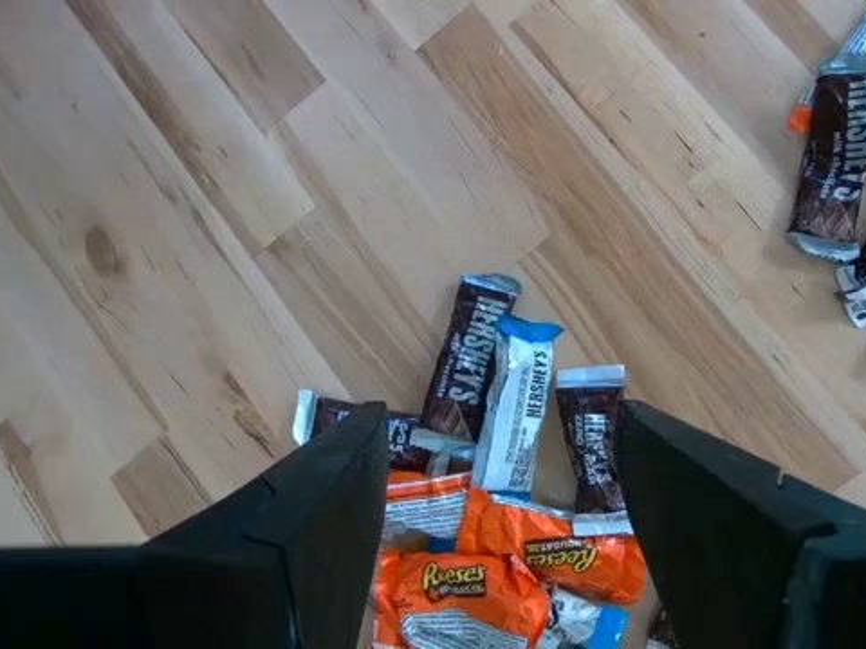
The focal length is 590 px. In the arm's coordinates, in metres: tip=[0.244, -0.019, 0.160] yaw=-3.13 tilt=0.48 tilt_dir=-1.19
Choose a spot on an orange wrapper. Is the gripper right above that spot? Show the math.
Orange wrapper: pixel (594, 565)
Going straight down, the gripper lands at: (543, 398)
Error right in the picture ≈ 0.021 m
Error up in the picture ≈ -0.073 m
Picture right, in the arm's axes = (cos(yaw), sin(yaw)) = (cos(-3.13), sin(-3.13)) = (-1.000, -0.012)
Picture up, in the arm's axes = (-sin(yaw), cos(yaw)) = (0.012, -1.000)
Move = error right · picture right + error up · picture up = 0.021 · (-1.000, -0.012) + (-0.073) · (0.012, -1.000) = (-0.022, 0.073) m
Goal = tip + move = (0.244, -0.019) + (-0.022, 0.073) = (0.222, 0.054) m
Length of the move = √((-0.022)² + 0.073²) = 0.076 m
Lined up (within 0.02 m)? 0.076 ≥ 0.02, so no
